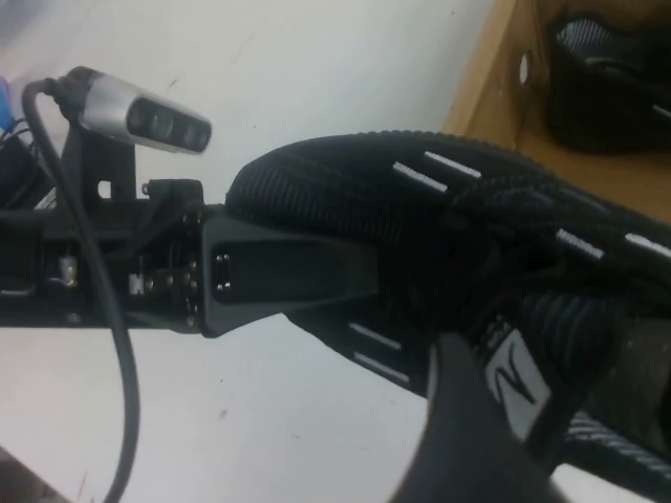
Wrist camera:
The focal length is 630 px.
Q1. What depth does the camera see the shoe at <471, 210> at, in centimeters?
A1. 23.1 centimeters

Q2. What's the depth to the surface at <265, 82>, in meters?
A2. 0.724 meters

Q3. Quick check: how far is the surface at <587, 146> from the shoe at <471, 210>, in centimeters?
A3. 31.1 centimeters

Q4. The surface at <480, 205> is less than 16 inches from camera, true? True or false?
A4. true

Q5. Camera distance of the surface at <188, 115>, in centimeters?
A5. 31.0 centimeters

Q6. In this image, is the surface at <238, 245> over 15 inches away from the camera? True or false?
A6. false

